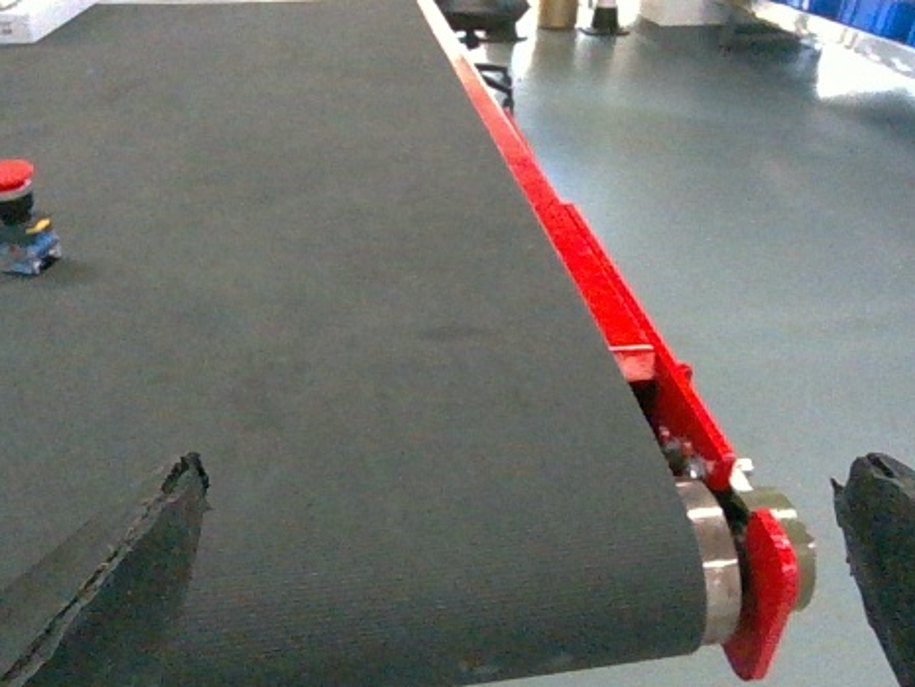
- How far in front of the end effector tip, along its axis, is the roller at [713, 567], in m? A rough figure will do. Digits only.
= 0.20
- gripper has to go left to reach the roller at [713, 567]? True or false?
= false
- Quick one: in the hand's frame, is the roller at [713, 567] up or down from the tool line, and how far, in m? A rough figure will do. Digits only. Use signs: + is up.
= -0.24
